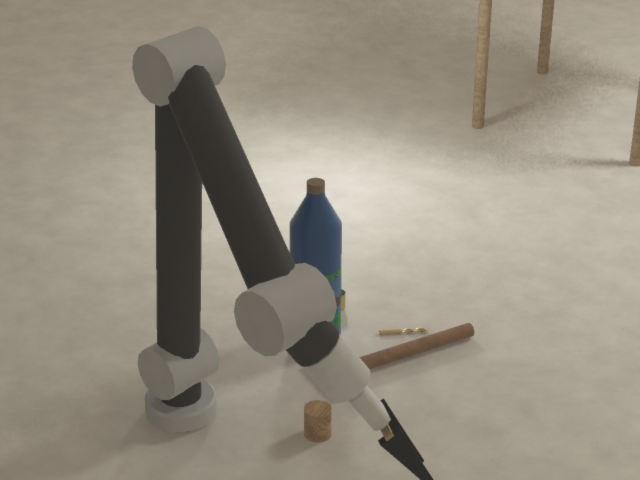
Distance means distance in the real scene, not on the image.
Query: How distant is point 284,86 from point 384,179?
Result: It's about 55 centimetres.
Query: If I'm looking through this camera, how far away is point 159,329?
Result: Somewhere near 214 centimetres.
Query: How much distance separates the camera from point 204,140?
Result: 183 centimetres from the camera.
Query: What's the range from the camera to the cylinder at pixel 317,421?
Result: It's roughly 215 centimetres from the lens.
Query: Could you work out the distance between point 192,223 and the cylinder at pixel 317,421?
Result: Close to 38 centimetres.
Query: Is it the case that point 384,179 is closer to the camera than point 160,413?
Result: no
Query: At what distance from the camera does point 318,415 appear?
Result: It's about 215 centimetres away.
